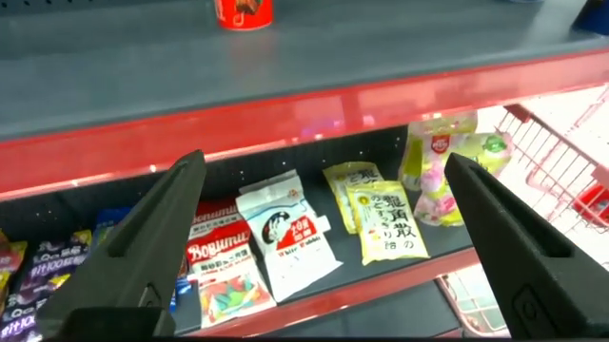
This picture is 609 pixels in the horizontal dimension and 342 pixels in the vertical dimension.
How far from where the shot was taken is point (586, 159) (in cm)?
52.5

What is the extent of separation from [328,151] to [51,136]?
1.859 feet

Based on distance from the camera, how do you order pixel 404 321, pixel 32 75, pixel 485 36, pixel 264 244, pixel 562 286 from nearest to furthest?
1. pixel 562 286
2. pixel 32 75
3. pixel 485 36
4. pixel 264 244
5. pixel 404 321

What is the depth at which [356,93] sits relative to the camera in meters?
0.269

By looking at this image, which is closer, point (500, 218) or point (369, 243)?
point (500, 218)

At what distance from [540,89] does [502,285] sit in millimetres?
316

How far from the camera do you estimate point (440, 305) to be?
0.958 m

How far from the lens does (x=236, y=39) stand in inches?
13.54

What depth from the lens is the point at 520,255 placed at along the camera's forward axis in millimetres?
86

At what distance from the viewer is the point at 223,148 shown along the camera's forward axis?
9.97 inches

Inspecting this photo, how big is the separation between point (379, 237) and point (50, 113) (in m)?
0.539

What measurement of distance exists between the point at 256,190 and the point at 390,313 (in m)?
0.597

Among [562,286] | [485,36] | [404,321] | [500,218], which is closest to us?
[562,286]

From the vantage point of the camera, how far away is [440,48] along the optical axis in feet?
1.046

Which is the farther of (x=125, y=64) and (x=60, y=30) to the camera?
(x=60, y=30)

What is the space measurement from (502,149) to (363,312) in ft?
2.011

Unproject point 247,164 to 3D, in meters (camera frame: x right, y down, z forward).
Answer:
(-0.124, -0.026, 0.690)

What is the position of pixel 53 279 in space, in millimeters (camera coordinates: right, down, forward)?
(-453, 186, 565)

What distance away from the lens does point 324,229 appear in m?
0.632

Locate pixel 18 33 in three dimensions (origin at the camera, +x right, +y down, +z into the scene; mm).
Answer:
(-338, -170, 371)

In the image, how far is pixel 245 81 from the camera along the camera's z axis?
0.270 meters

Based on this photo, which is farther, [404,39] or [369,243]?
[369,243]

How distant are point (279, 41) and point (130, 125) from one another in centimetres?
18.2
